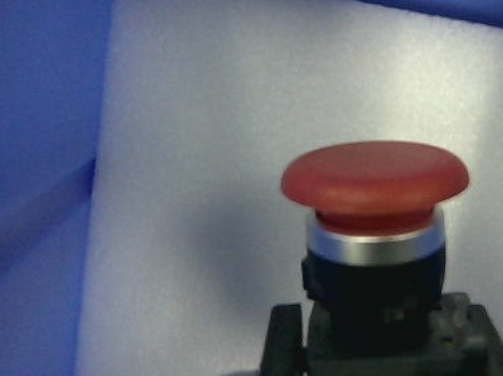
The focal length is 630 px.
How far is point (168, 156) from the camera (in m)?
0.17
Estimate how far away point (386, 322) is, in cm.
13.0
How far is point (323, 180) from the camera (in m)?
0.13
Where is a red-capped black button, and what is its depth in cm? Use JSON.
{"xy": [375, 179], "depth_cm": 13.1}
